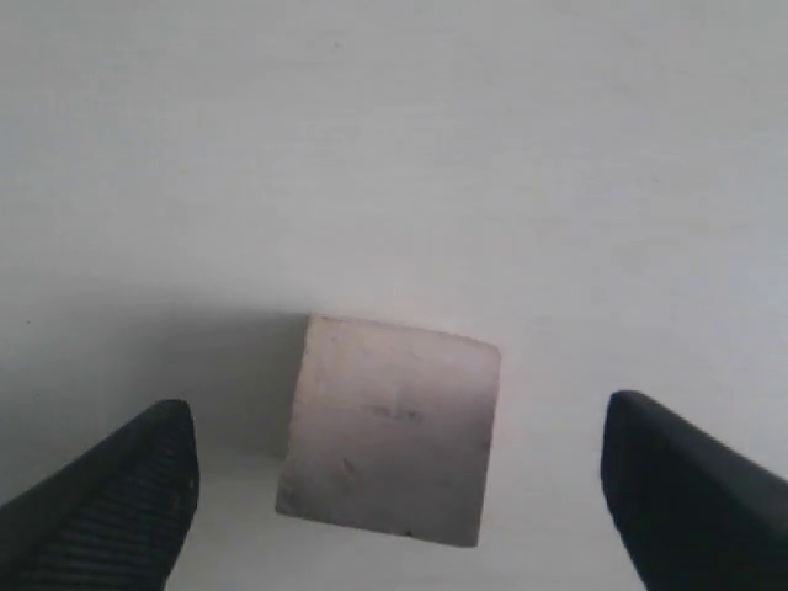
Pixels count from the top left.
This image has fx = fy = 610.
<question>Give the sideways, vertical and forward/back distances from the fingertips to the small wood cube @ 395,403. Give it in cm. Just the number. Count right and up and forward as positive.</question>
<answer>(-0.1, 0.7, 0.3)</answer>
